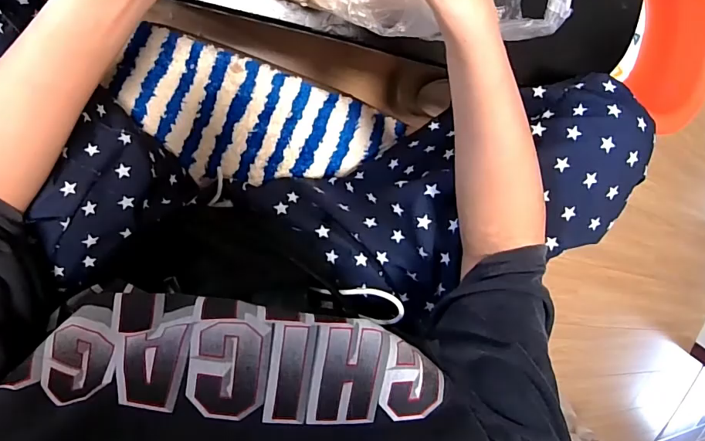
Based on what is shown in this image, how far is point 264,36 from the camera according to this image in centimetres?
70.1

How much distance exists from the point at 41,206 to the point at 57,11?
0.164m

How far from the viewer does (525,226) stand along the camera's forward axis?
32.4 centimetres

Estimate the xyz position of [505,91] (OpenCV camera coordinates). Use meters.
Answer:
(0.095, -0.073, 0.271)

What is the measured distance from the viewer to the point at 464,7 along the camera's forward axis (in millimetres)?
234

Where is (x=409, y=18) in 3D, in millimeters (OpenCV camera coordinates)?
(40, -126, 283)

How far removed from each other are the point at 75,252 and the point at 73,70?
19.5 cm

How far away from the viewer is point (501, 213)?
1.050 feet

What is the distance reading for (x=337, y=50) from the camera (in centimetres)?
76.9

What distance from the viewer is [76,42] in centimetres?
19.4

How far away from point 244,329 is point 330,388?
59 millimetres

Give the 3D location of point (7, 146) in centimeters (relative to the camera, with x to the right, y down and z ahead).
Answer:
(-19.0, -3.6, 21.2)

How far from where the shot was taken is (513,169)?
30.0 cm

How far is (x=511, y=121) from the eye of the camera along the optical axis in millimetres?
281

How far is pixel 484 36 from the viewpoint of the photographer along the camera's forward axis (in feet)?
0.807
